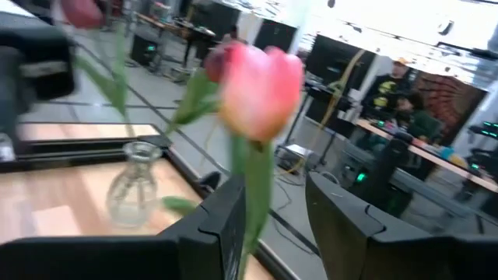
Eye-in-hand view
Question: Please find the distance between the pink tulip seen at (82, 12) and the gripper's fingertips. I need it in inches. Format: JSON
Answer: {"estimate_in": 11.8}

